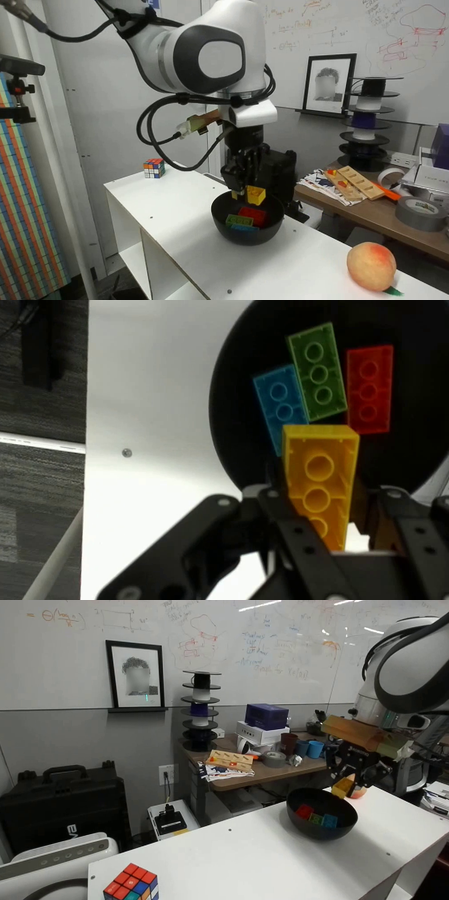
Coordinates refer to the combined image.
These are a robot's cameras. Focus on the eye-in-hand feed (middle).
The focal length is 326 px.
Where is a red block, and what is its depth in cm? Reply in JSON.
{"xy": [370, 389], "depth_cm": 23.2}
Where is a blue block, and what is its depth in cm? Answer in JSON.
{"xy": [279, 396], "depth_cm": 22.8}
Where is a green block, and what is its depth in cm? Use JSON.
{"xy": [318, 371], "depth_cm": 22.9}
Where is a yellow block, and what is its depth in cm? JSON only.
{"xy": [318, 453], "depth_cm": 14.9}
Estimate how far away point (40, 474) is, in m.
1.064
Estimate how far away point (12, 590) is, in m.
1.257
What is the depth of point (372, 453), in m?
0.259
